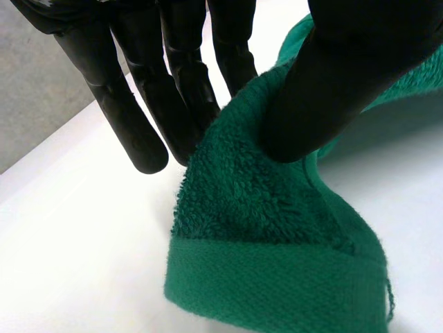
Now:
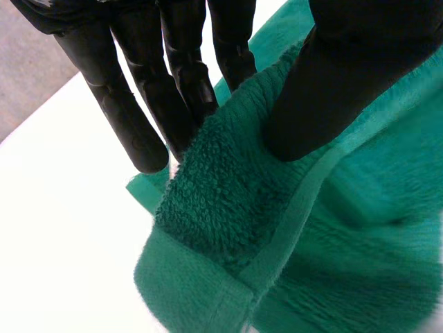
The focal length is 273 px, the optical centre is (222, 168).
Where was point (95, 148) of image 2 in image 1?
[68, 199]
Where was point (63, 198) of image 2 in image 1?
[28, 251]
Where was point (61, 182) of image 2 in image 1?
[29, 234]
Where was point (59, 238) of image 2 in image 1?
[17, 297]
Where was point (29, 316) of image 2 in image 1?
out of view
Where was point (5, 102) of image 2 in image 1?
out of view
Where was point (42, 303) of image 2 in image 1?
out of view
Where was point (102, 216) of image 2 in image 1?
[64, 274]
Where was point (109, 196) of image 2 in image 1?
[74, 252]
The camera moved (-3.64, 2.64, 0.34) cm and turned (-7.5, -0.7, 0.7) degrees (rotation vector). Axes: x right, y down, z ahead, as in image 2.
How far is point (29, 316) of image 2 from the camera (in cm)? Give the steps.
Same point in image 1: out of view, so can't triangulate
Estimated depth ≈ 31.2 cm
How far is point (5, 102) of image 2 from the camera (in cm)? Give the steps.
Same point in image 1: out of view, so can't triangulate
Estimated depth ≈ 53.3 cm
